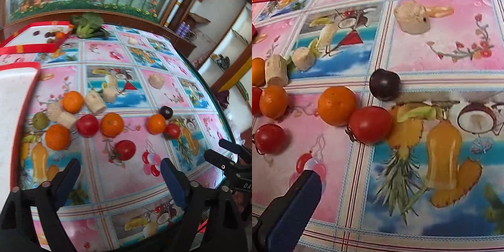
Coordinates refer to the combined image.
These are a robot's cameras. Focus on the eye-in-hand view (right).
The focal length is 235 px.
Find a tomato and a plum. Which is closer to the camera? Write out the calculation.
Tomato: at (370, 124), depth ≈ 17.9 cm
Plum: at (385, 83), depth ≈ 20.3 cm
Comparison: 17.9 < 20.3
Answer: tomato
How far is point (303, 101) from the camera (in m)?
0.234
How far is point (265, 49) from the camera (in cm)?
30.1
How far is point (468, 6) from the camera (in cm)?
27.5
